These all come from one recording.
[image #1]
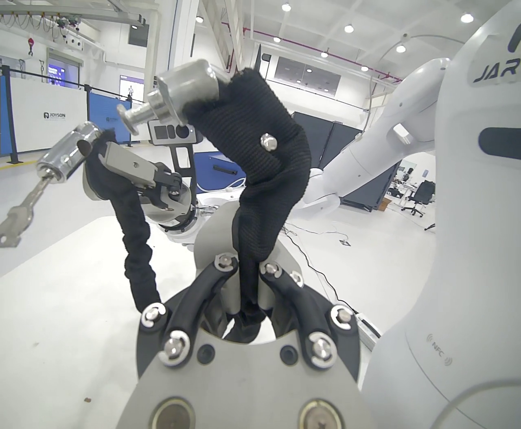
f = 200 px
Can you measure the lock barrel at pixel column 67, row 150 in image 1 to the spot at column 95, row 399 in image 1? 33.3 centimeters.
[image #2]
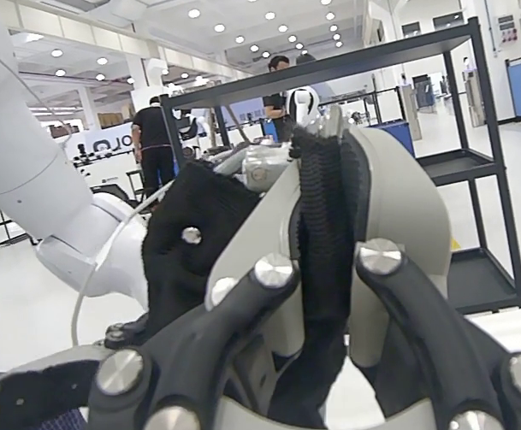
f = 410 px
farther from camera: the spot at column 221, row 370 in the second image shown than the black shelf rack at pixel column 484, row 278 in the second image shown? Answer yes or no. No.
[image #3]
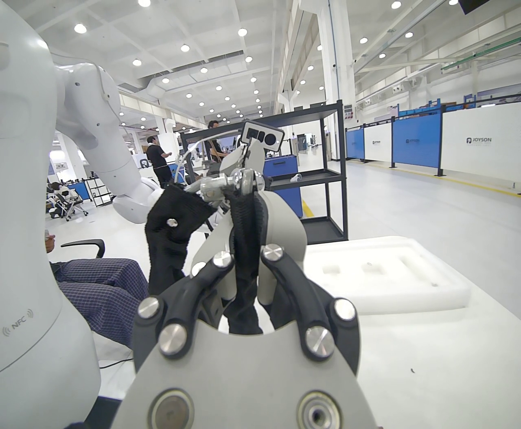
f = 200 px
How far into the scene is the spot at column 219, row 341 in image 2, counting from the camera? 7.6 centimeters.
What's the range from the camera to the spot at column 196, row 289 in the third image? 7.7 centimeters.
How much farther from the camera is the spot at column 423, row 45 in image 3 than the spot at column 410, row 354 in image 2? 404.7 centimeters.
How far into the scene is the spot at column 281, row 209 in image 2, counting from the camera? 10.5 centimeters.
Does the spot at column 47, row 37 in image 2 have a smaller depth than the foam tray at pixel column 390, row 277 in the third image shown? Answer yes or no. No.
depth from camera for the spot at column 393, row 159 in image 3 364.7 centimeters.
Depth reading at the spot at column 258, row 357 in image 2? 8.9 centimeters.
